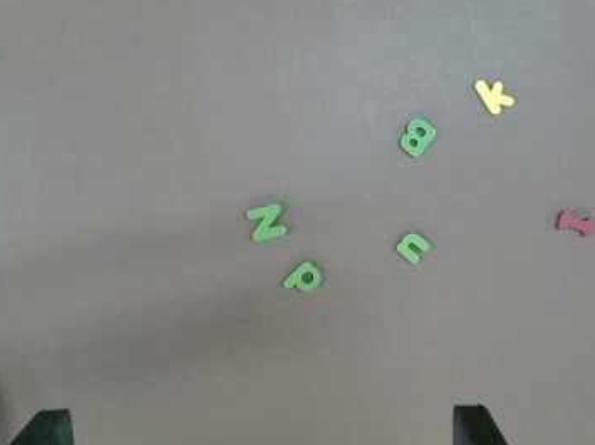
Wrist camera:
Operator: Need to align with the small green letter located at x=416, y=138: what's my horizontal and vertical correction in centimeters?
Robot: 11.3 right / 5.2 up
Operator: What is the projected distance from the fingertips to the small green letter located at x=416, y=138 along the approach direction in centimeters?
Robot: 42.4
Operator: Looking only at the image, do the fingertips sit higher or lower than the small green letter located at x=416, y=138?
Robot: lower
